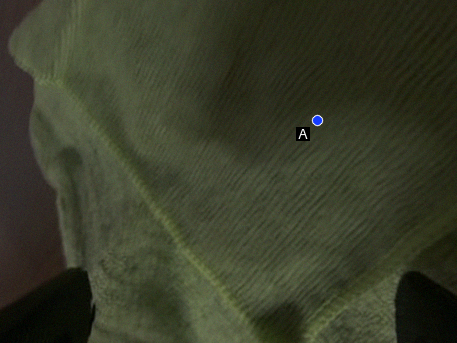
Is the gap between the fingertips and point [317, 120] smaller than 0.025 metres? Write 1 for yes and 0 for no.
0
